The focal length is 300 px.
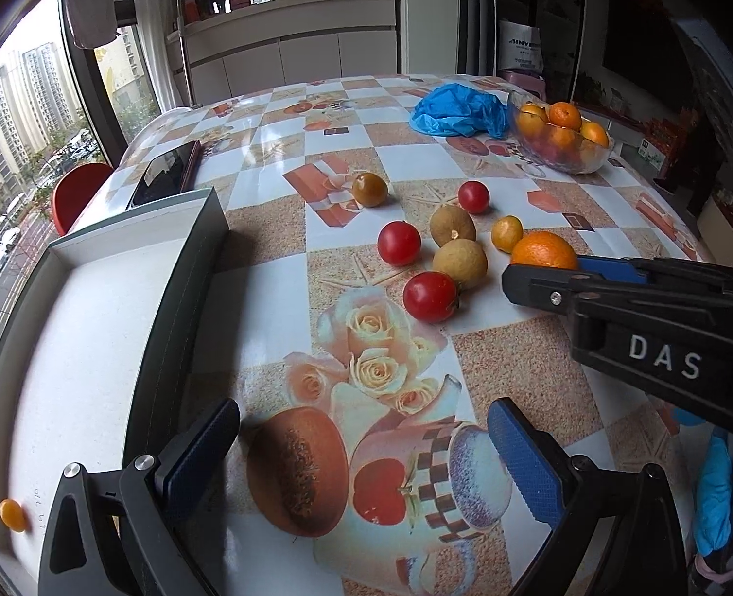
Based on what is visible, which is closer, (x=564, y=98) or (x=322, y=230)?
(x=322, y=230)

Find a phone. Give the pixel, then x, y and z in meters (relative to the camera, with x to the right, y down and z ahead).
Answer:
[166, 172], at (-0.216, -0.140, 0.253)

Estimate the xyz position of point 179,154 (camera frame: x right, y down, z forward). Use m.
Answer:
(-0.225, -0.177, 0.281)

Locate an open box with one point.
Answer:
(91, 330)

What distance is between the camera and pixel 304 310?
0.145 meters

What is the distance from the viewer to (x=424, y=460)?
0.102 metres

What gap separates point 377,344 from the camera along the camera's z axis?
0.134 m

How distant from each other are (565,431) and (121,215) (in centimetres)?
31.0

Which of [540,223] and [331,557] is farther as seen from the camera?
[540,223]

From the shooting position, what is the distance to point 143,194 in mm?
233

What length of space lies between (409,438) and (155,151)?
0.490 m

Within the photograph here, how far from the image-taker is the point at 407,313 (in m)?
0.143

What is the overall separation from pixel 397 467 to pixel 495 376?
5.8cm

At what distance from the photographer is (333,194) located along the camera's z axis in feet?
0.679

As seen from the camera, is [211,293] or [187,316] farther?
[211,293]

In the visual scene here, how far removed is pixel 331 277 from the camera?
158 mm

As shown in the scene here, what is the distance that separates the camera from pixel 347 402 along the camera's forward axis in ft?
0.386

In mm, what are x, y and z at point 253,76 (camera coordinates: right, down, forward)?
(-564, -1130, 1129)

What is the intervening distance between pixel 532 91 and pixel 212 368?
1.926 m
